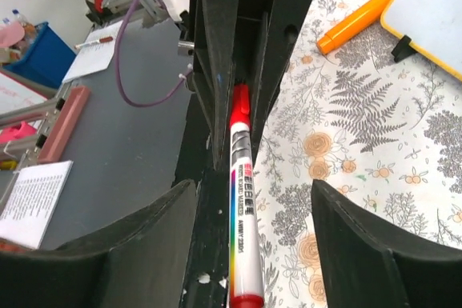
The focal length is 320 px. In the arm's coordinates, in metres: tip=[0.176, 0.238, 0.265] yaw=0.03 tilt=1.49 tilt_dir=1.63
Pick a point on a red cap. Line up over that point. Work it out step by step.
Red cap: pixel (246, 306)
Going straight down, the gripper lands at: (253, 186)
Gap right in the image ≈ 0.012 m (as if seen from straight overhead; perspective puts the point's pixel left of the landing spot)
Gap up in the image ≈ -0.056 m
Image right, in the arm's axes = (cos(yaw), sin(yaw)) = (cos(0.03), sin(0.03)) = (1.000, 0.030)
Image up, in the arm's axes = (-sin(yaw), cos(yaw)) = (-0.030, 1.000)
Move = gap right × image right + gap up × image up = 0.012 × (1.000, 0.030) + (-0.056) × (-0.030, 1.000) = (0.014, -0.056) m
Target = tip + move = (0.176, 0.238) + (0.014, -0.056) = (0.190, 0.182) m
Distance to move = √(0.014² + (-0.056)²) = 0.058 m
Lined up to begin with (within 0.02 m)? 0.058 ≥ 0.02, so no
